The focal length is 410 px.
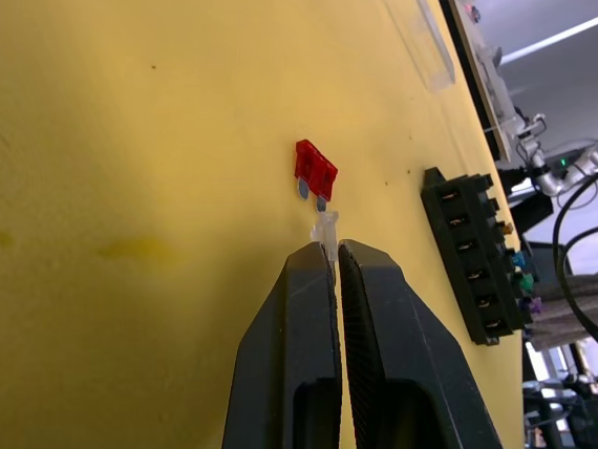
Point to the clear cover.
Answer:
[419, 29]

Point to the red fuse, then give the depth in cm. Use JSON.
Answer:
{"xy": [315, 166], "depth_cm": 13.3}

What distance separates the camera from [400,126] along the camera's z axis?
238mm

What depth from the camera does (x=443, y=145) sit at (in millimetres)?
321

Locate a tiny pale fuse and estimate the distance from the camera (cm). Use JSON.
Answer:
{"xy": [325, 228], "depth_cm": 11.0}

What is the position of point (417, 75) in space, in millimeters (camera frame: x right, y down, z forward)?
(91, -115, 317)

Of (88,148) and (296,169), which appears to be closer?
(88,148)

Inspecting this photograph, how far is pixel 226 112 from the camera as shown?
0.354ft

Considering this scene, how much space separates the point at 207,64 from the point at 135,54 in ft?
0.074

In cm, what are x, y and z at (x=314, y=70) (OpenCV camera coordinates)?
(0.6, -6.0, 16.0)

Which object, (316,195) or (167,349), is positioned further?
(316,195)

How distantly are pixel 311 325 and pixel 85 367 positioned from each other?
3.6 cm

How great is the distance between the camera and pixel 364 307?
0.070m

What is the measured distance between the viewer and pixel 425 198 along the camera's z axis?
0.759ft

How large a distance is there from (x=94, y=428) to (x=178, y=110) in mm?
66

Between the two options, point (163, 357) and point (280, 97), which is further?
point (280, 97)

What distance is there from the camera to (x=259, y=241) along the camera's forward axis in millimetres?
104

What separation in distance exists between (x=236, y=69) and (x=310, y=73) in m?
0.046

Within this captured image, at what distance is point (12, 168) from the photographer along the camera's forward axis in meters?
0.062

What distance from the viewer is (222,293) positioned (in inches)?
3.49
